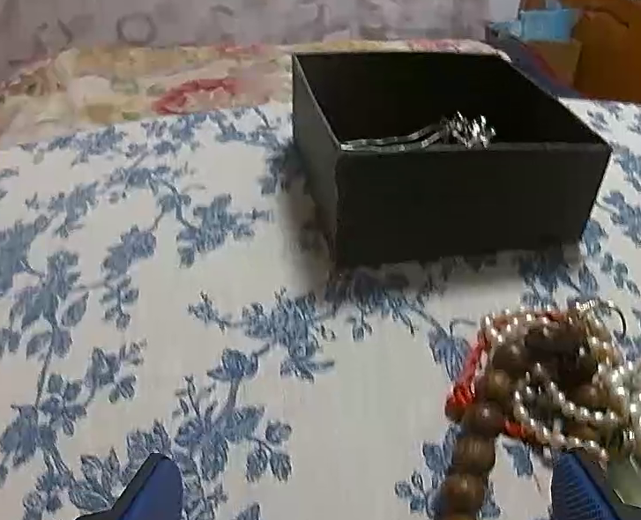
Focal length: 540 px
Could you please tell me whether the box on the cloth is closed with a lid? No, the box is open at the top.
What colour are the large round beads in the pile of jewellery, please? The large round beads are brown.
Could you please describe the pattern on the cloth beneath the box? Blue flowers and leafy branches on white.
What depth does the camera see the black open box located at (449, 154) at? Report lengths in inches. 8.0
